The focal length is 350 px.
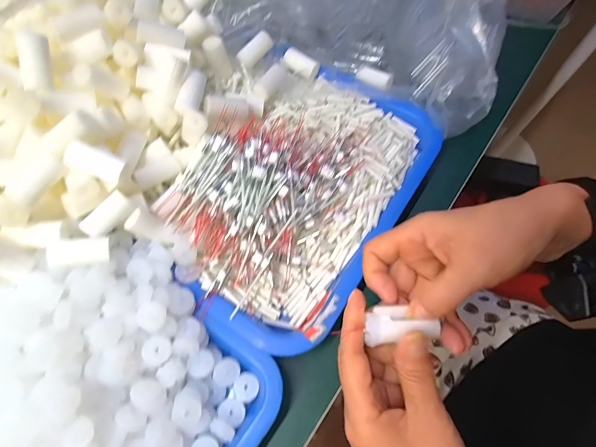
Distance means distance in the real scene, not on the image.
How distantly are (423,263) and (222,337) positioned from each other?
173 mm

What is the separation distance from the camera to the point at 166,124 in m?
0.31

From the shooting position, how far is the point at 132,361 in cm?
25.9

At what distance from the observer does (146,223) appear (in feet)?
0.97

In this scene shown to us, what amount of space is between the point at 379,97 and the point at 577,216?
0.745 ft

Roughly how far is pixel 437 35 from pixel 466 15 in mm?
32

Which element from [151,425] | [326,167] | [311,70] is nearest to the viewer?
[151,425]

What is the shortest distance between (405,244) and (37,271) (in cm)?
27.2

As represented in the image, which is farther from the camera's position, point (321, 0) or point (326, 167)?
point (321, 0)

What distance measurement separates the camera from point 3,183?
26.4 centimetres

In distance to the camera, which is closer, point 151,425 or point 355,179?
point 151,425

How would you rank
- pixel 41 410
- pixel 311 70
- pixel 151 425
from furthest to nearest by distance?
1. pixel 311 70
2. pixel 151 425
3. pixel 41 410

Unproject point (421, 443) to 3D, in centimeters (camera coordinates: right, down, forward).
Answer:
(7.1, 12.6, 19.8)

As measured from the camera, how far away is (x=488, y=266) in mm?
218

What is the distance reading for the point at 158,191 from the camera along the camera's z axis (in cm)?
32.9

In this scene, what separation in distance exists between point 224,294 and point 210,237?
0.170ft

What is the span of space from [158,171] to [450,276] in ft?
0.86

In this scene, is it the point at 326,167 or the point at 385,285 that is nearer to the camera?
the point at 385,285

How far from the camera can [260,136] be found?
31.0cm

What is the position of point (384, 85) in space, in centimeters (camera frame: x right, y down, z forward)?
(9.9, -15.7, 39.4)

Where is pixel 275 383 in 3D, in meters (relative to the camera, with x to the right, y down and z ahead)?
(-0.018, 0.126, 0.274)

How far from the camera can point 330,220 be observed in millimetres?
325

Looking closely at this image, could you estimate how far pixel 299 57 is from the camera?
1.310 feet
